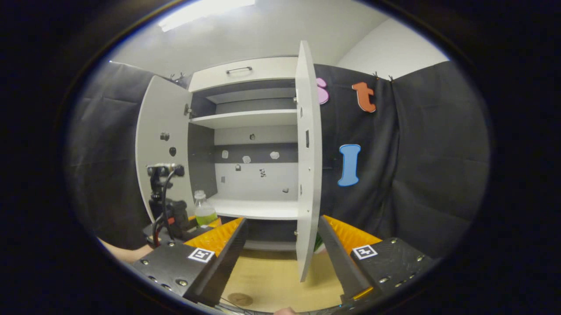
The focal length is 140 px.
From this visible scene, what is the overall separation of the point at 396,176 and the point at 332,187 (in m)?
0.540

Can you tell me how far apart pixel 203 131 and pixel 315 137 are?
0.647m

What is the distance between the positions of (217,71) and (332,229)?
0.724 m

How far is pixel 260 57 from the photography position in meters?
0.453

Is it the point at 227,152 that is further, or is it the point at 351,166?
the point at 351,166

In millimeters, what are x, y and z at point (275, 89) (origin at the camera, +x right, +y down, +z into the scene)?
(-28, -390, 596)

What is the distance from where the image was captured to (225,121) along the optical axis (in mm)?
607

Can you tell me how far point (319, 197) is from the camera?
234mm

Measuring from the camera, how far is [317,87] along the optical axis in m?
0.225

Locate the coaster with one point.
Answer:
(239, 299)

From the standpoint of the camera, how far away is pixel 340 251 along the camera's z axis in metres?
0.076

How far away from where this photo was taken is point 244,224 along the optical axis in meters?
0.134

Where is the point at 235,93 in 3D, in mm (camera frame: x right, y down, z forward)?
(-234, -389, 616)

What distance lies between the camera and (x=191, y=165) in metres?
0.560

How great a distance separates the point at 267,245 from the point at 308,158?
1.756 feet

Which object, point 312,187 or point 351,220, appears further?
point 351,220

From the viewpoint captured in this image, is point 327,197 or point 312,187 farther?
point 327,197

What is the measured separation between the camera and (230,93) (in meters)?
0.599
